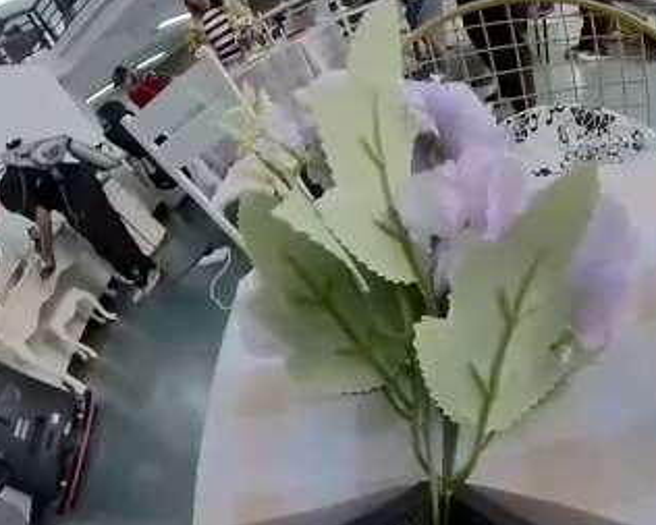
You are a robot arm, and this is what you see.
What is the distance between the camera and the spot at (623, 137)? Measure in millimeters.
approximately 295 millimetres
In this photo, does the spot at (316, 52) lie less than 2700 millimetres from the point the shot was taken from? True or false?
true
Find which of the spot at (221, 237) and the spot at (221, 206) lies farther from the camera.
the spot at (221, 237)
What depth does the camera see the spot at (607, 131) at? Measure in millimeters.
approximately 307 millimetres
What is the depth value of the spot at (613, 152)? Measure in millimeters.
approximately 304 millimetres
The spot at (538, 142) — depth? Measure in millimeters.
approximately 357 millimetres
